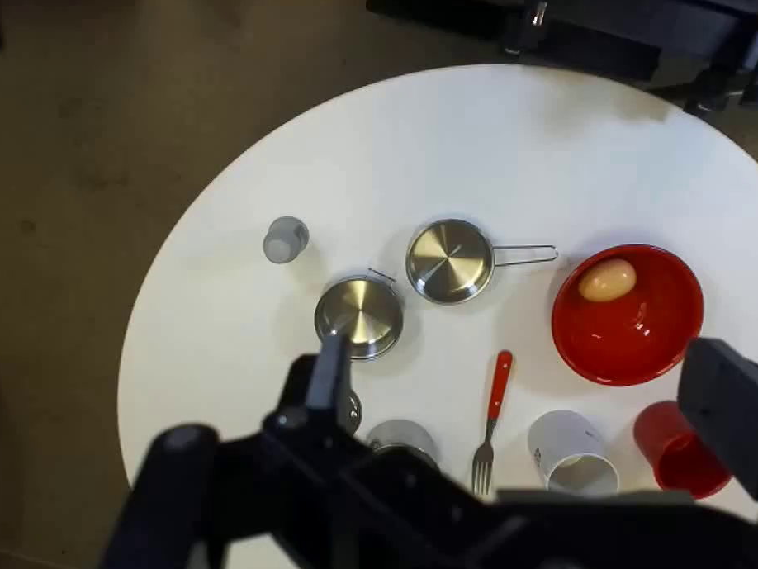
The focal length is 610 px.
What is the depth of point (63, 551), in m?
1.795
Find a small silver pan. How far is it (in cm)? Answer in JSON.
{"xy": [452, 263], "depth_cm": 70.1}
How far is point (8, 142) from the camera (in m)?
1.438
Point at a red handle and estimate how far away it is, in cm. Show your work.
Location: (503, 367)
Edges: (492, 418), (507, 350)
Size in the image = sqrt((507 - 492)**2 + (418 - 350)**2) = 70 px
Actual size ~ 9.0 cm
Distance from the camera = focal length * actual size / size in the image = 610 * 9.0 / 70 = 78.4 cm
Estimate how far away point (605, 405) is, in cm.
75.6
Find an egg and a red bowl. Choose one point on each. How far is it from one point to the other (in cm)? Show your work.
Egg: at (609, 278), depth ~ 68.1 cm
Red bowl: at (620, 338), depth ~ 72.7 cm
Difference in the image plane ~ 7.6 cm
Depth difference = 72.7 - 68.1 = 4.6 cm
Total distance = sqrt(difference in the image plane**2 + depth difference**2) = sqrt(7.6**2 + 4.6**2) = 8.9 cm
